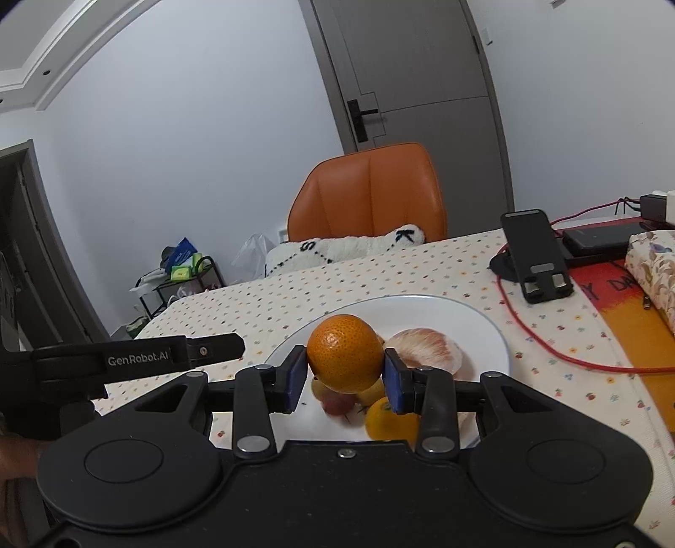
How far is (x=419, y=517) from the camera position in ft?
0.12

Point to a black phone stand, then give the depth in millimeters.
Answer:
(534,255), 316 millimeters

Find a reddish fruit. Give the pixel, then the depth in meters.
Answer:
(335, 401), 0.240 meters

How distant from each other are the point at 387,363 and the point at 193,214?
6.735 feet

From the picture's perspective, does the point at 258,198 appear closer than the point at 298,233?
No

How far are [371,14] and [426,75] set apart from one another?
460 mm

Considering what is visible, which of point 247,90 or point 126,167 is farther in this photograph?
point 126,167

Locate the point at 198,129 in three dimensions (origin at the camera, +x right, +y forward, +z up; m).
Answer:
(-0.902, 1.602, 0.901)

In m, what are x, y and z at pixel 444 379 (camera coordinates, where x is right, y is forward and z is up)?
(0.030, 0.090, -0.031)

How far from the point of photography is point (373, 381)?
0.422 ft

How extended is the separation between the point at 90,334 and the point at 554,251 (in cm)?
324.5

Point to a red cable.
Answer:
[561,356]

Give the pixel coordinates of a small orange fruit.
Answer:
(388,420)

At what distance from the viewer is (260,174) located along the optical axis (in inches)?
67.30

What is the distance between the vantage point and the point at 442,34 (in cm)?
124.7

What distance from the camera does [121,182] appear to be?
1.78m

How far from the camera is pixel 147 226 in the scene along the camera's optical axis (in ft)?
6.28

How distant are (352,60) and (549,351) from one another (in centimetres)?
167.0

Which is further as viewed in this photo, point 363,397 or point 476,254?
point 476,254

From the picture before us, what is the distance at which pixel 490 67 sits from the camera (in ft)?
4.16

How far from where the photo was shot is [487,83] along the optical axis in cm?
133.6
